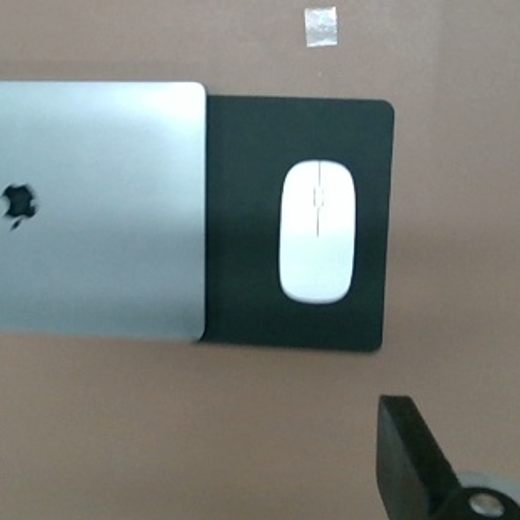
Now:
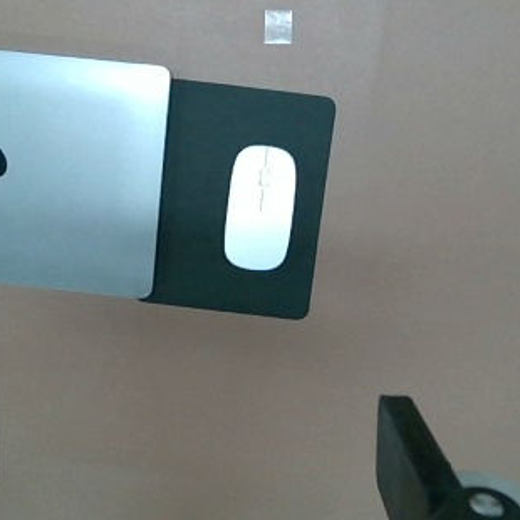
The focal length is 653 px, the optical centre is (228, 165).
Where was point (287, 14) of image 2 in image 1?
[330, 11]
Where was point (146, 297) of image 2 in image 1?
[200, 339]
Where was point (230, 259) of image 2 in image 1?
[289, 290]
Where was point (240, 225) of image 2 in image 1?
[296, 253]
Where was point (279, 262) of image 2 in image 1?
[344, 291]
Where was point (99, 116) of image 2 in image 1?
[132, 143]
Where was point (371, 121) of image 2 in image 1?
[436, 123]
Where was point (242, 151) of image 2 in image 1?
[292, 169]
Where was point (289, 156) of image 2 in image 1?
[345, 171]
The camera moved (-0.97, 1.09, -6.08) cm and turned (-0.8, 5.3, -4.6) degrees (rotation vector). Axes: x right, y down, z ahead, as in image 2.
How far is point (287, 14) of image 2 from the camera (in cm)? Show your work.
Match in image 1: (330, 11)
Lens distortion: small
Corrected for the turn = (330, 11) rotated by (0.8, -5.3, 4.6) degrees = (281, 9)
Parallax in x = 281 - 287 = -6 px, too small to triangulate
Depth ≈ 57.5 cm
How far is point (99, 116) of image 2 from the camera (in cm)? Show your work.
Match in image 1: (132, 143)
Lens distortion: small
Corrected for the turn = (132, 143) rotated by (0.8, -5.3, 4.6) degrees = (72, 123)
Parallax in x = 72 - 99 = -27 px
Pixels from centre = 72 - 228 = -156 px
Depth = (focal length * move right - pixels from centre * move ahead) / parallax = (653 * (-0.97) - (-156) * (-6.08)) / (-27) = (-633.41 - 948.48) / (-27) = -1581.89 / (-27) = 58.6 cm
